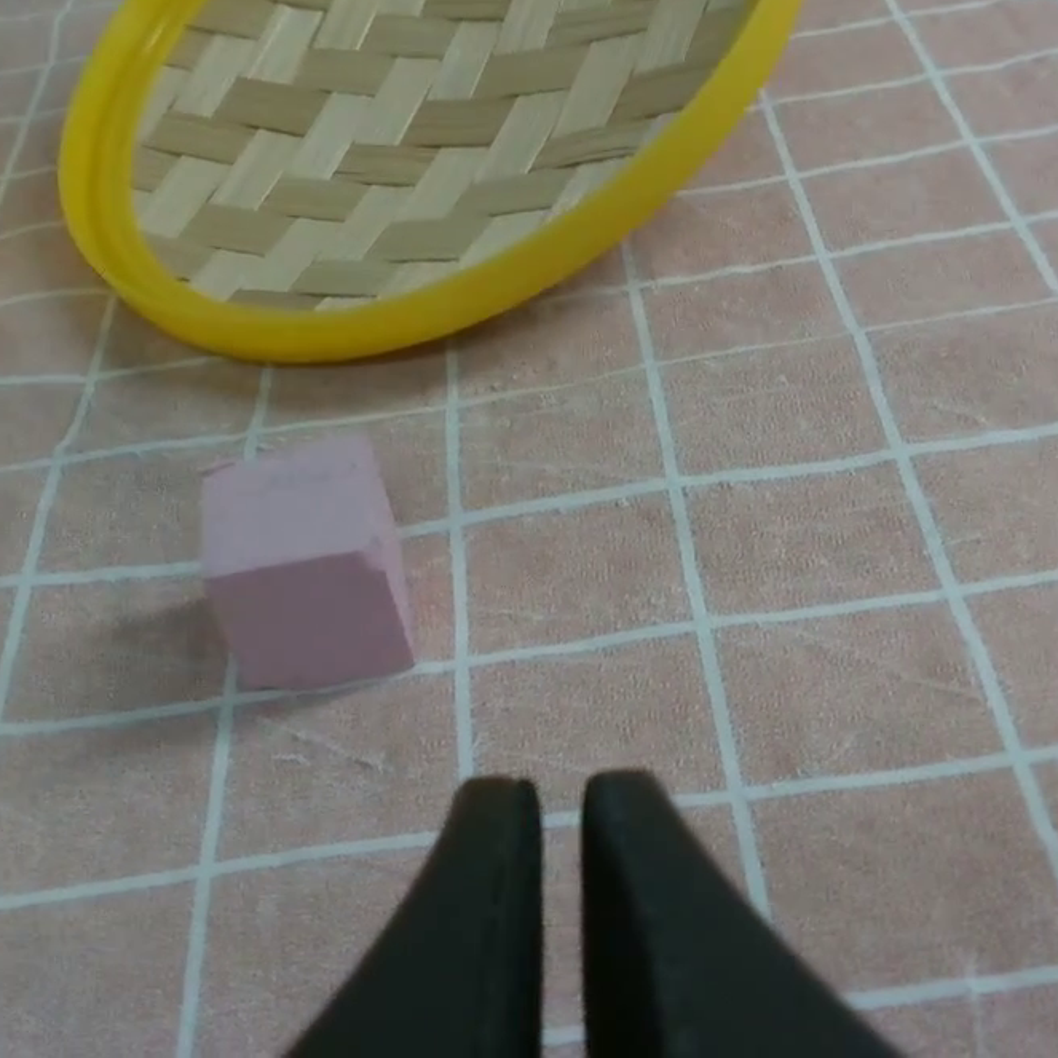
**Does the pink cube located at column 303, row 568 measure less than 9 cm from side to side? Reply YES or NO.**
YES

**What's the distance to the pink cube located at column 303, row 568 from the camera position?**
26.7 cm

